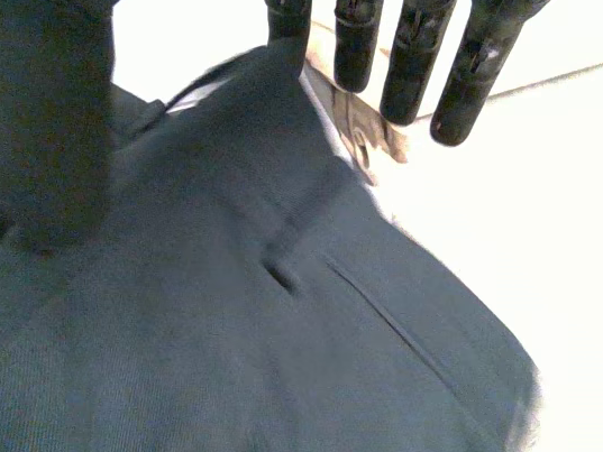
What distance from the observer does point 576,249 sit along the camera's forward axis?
63.1cm

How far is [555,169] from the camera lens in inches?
28.16

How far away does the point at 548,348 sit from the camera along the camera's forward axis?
0.578m

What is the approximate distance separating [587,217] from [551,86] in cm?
28.9

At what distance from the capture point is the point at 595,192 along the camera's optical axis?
26.21 inches

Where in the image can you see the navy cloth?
[258, 347]

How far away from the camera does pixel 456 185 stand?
0.783 m

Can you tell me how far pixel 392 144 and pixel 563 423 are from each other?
1.297ft

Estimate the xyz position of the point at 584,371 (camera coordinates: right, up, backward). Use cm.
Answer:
(33.9, -17.5, -54.8)

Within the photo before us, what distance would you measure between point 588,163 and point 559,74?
214 mm

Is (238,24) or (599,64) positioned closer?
(238,24)

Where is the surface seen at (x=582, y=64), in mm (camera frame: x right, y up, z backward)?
(494, 286, -797)

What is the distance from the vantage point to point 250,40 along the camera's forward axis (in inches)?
15.63

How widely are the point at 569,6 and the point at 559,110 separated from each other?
0.166m

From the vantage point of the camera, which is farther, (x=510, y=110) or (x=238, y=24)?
(x=510, y=110)

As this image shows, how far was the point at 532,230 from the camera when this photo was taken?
0.676 metres

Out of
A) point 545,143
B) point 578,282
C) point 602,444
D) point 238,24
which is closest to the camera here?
point 238,24

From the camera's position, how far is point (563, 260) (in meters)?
0.632
